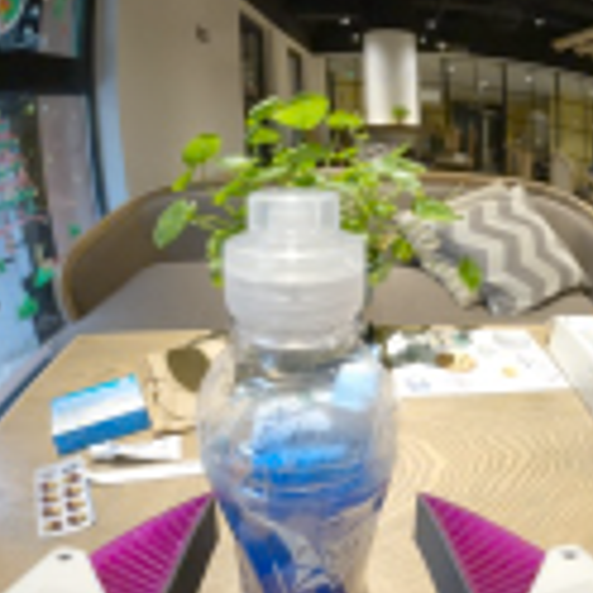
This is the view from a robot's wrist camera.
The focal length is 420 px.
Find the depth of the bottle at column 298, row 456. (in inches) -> Close to 4.3 in.
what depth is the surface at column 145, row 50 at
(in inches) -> I'd say 66.2 in.
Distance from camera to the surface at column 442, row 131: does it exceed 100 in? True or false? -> True
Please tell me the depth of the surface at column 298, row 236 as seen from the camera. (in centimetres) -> Its depth is about 11.2 cm.
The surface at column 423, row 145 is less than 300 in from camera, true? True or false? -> True
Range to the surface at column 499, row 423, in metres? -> Estimated at 0.359 m.
